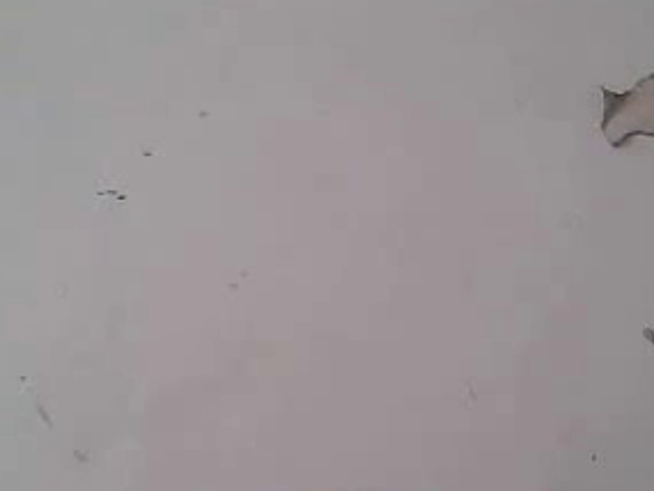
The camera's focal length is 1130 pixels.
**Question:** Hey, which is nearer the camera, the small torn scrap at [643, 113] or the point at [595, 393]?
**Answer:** point at [595, 393]

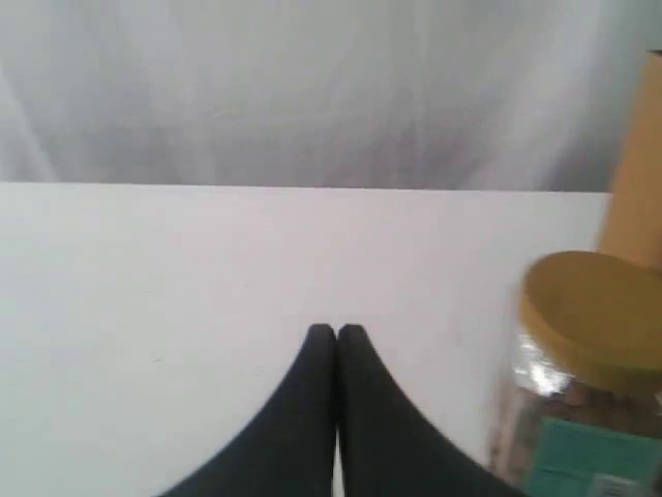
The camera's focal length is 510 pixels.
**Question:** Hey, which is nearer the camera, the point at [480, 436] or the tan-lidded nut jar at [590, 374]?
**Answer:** tan-lidded nut jar at [590, 374]

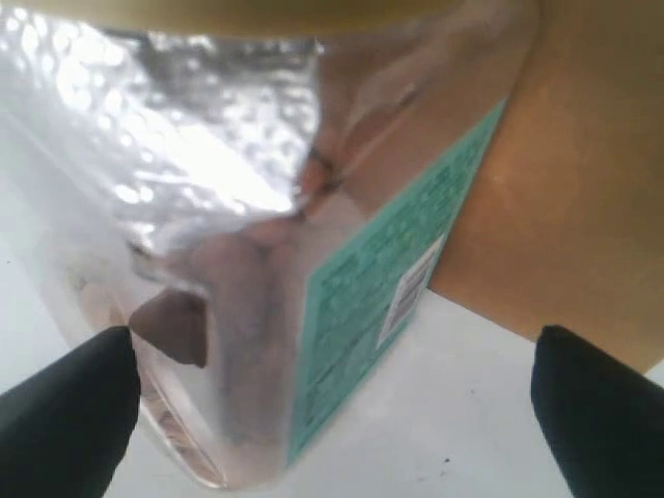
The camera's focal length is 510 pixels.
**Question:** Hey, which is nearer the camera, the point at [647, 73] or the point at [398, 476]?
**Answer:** point at [647, 73]

